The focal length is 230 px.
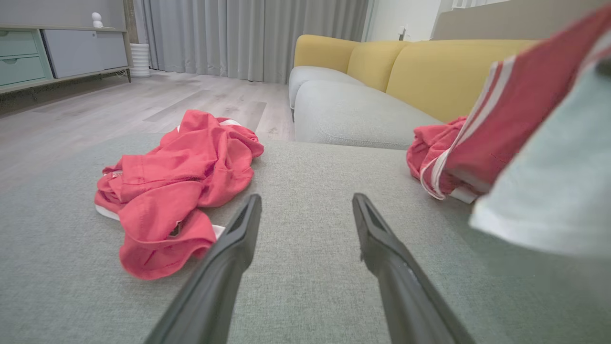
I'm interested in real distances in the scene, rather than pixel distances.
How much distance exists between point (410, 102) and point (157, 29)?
3.538 meters

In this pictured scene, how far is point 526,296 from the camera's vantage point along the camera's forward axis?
0.652ft

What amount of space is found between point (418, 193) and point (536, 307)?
0.161 m

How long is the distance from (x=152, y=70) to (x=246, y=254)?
163.56 inches

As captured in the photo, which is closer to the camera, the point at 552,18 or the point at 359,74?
the point at 552,18

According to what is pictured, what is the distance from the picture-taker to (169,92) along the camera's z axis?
2.233 metres

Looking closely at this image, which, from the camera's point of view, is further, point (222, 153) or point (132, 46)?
point (132, 46)

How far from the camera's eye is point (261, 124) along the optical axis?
5.622 feet

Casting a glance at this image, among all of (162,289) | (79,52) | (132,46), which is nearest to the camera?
(162,289)

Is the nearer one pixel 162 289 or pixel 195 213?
pixel 162 289

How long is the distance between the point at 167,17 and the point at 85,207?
3924mm

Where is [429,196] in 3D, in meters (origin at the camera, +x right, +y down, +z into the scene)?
(0.165, 0.018, 0.310)

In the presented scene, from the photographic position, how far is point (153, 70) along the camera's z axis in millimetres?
3185

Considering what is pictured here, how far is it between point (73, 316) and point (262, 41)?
3.782 m

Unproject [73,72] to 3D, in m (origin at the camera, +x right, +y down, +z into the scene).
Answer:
(-1.794, -0.852, 1.703)

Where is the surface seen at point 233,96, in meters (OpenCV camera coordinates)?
(-0.750, -0.891, 2.400)

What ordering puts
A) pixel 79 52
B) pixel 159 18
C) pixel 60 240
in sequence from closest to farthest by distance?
pixel 60 240
pixel 79 52
pixel 159 18

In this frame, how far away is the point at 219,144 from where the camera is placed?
271 millimetres

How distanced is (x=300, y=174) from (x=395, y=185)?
13.3 centimetres

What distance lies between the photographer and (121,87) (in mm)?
2204

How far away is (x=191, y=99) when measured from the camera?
6.847 feet

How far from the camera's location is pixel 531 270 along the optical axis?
0.223 m

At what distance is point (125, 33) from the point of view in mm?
2224
